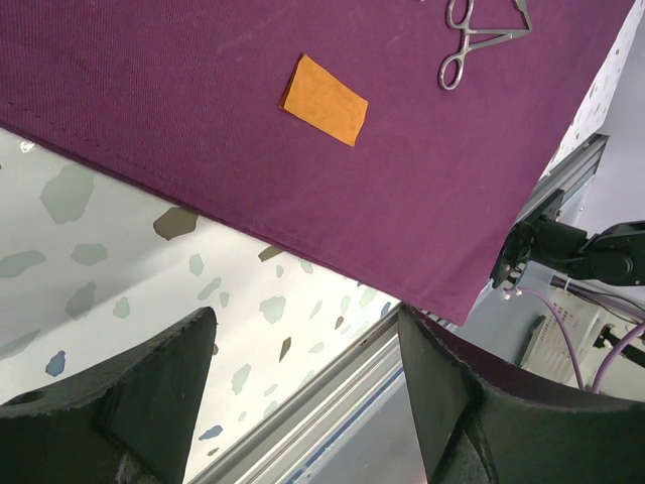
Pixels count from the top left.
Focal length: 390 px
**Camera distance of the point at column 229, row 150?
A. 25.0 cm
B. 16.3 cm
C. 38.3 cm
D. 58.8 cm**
B

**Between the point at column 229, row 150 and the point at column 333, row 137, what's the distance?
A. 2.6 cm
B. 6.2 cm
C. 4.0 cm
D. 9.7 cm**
B

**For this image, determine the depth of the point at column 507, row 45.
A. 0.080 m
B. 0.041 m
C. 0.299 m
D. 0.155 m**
C

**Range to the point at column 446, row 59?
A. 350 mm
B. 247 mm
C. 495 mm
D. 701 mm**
B

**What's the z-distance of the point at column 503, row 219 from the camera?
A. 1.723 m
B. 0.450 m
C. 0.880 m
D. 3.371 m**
B

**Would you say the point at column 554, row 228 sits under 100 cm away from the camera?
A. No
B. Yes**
B

